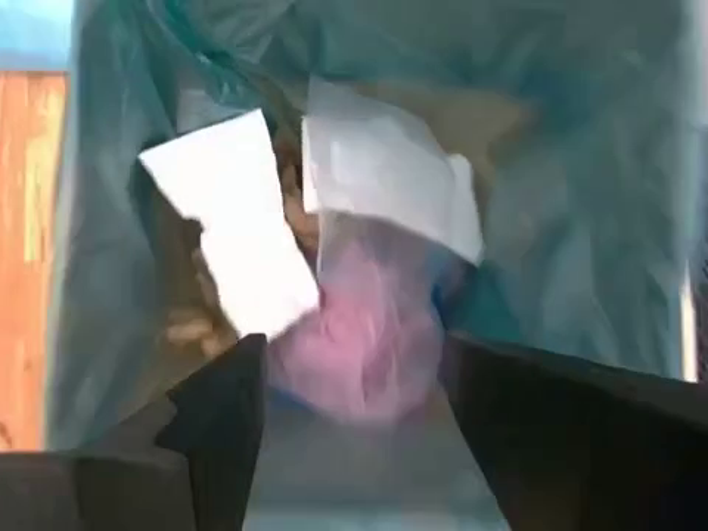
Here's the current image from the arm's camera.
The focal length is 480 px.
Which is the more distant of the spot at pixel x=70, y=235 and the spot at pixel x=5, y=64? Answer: the spot at pixel x=5, y=64
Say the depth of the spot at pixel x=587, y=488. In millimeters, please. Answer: around 72 millimeters
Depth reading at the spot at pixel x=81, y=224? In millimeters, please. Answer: around 148 millimeters
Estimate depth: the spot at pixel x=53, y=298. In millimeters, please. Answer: around 139 millimeters
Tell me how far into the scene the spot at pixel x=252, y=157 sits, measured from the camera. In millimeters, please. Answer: around 211 millimeters
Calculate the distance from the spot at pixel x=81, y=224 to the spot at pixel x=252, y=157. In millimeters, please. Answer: around 84 millimeters
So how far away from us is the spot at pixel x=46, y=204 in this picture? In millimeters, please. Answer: around 364 millimeters
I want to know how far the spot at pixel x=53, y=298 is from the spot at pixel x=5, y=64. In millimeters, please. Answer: around 338 millimeters
